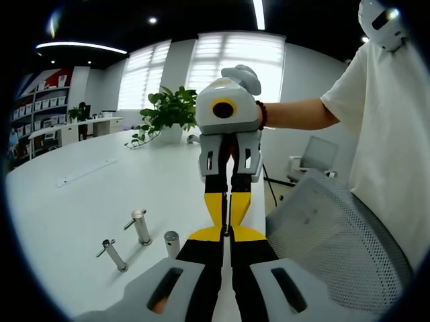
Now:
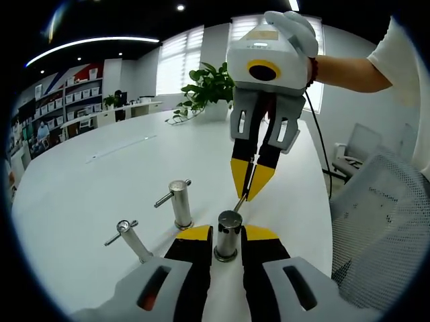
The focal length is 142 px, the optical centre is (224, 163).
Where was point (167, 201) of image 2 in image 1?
[132, 225]
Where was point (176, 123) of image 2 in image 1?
[134, 146]
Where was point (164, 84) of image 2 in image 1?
[126, 98]
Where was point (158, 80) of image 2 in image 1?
[121, 94]
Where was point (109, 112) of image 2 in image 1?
[72, 126]
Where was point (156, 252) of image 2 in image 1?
[128, 262]
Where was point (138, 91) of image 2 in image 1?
[101, 104]
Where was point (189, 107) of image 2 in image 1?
[146, 131]
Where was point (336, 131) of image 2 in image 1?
[291, 145]
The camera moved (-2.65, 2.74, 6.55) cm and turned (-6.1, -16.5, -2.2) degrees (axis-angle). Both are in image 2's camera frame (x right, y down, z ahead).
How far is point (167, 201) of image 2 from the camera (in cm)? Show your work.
Same point in image 1: (132, 225)
Lens distortion: too large to triangulate
Depth by eye ≈ 20.2 cm
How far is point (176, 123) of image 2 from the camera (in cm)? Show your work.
Same point in image 1: (134, 146)
Lens distortion: too large to triangulate
Depth by eye ≈ 67.8 cm
